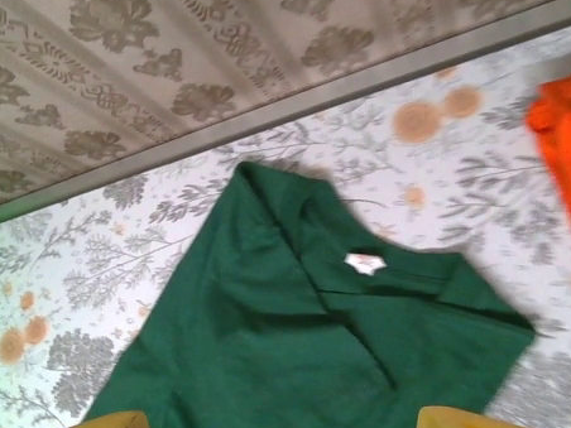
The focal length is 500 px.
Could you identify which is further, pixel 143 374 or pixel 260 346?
pixel 143 374

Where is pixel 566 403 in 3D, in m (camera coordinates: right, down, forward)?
(0.200, 0.135, 0.344)

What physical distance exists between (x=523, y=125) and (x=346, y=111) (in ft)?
0.493

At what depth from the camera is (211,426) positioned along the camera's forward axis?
431 millimetres

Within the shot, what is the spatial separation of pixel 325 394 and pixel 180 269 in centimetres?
18.6

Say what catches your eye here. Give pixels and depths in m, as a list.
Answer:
- green shirt [298, 357]: 0.415 m

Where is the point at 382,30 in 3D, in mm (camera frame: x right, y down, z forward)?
(84, -160, 442)

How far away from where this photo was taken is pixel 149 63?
0.432m

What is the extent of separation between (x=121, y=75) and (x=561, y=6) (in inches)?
14.96

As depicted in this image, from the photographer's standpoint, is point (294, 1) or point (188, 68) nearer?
point (294, 1)

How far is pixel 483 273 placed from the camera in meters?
0.386

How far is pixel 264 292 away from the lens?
0.444 meters

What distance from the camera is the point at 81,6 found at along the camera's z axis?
0.362 m

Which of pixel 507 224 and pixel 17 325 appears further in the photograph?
pixel 17 325

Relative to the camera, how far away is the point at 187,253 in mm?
485

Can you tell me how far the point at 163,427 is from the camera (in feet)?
1.468

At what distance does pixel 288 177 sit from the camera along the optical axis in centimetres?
45.7

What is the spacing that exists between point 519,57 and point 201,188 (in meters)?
0.311
